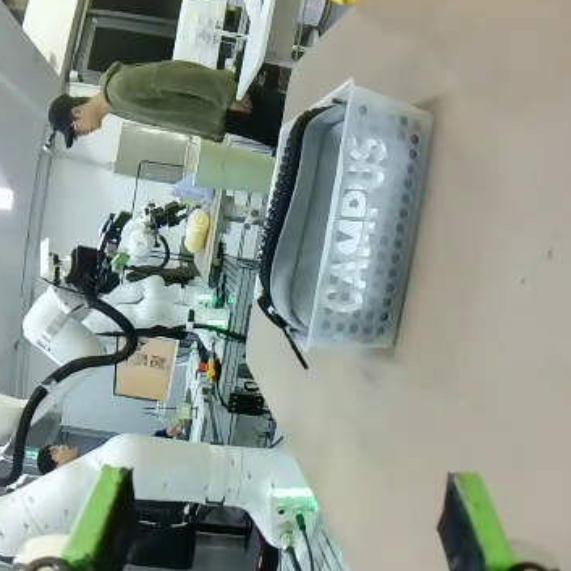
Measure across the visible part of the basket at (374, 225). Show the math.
Real size ≈ 20.5 cm
Edges: (318, 347), (367, 89)
Size in the image = √((367 − 318)² + (347 − 89)²) = 263 px
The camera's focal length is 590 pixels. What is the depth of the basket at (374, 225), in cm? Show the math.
Depth = focal length × real size ÷ size in the image = 590 × 20.5 ÷ 263 = 46.0 cm
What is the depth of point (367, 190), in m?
0.44
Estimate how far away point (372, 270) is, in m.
0.45
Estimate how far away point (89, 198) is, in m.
5.58
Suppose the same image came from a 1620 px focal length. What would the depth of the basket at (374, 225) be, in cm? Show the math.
Depth = focal length × real size ÷ size in the image = 1620 × 20.5 ÷ 263 = 126.3 cm
